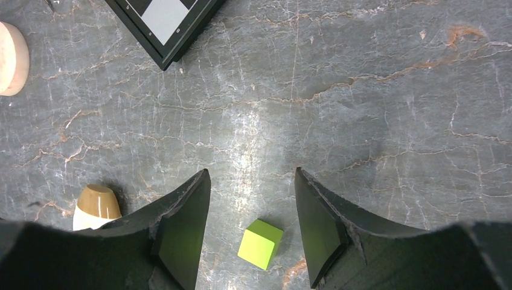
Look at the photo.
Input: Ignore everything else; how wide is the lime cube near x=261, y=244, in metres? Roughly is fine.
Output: Approximately 0.03 m
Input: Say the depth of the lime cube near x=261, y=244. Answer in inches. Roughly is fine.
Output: Approximately 8 in
